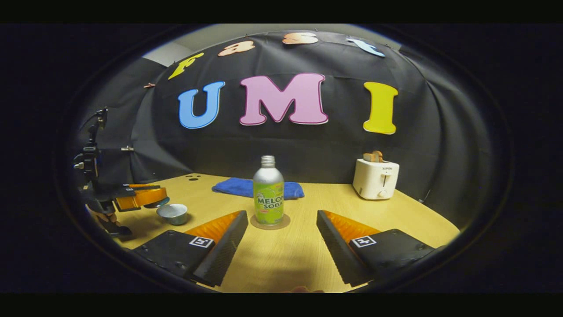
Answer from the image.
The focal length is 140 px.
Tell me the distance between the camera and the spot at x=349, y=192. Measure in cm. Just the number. 52.7
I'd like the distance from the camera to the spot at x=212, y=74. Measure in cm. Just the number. 56.7
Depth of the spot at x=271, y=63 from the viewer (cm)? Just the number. 51.1
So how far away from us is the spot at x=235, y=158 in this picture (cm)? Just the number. 68.0
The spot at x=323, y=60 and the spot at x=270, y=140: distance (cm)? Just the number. 51.3
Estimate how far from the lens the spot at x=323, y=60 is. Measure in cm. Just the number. 46.7
